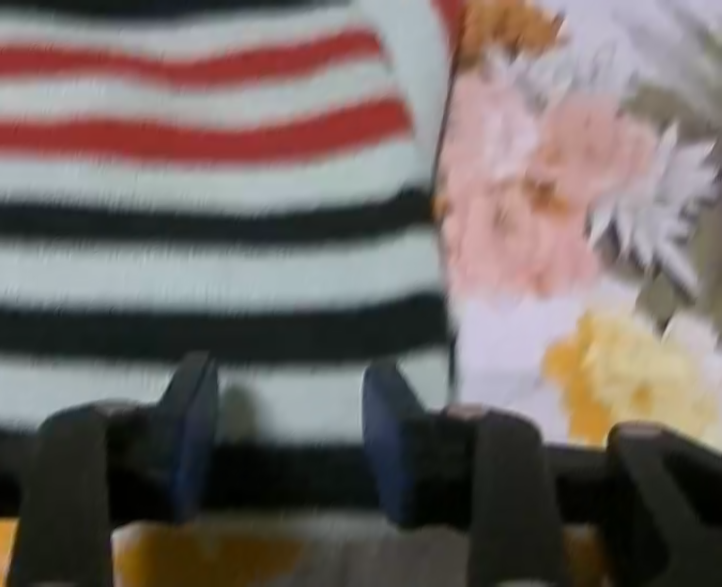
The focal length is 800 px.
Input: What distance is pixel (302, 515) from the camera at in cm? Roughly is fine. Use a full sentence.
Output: The camera sees pixel (302, 515) at a depth of 18 centimetres.
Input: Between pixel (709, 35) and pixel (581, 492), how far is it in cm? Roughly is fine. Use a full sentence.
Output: The vector from pixel (581, 492) to pixel (709, 35) has a length of 31 centimetres.
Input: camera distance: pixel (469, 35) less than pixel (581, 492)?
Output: No
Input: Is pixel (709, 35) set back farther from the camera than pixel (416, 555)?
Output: Yes
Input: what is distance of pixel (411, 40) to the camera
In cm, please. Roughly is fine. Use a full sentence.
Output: Along the camera's viewing axis, pixel (411, 40) is 27 centimetres out.
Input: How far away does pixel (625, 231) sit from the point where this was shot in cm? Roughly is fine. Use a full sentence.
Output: Pixel (625, 231) sits 25 centimetres from the camera.
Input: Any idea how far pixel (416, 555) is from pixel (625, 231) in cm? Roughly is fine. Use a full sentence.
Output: A string stretched from pixel (416, 555) to pixel (625, 231) would measure 13 centimetres.
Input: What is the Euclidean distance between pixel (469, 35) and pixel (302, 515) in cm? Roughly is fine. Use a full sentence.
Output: The distance of pixel (469, 35) from pixel (302, 515) is about 21 centimetres.
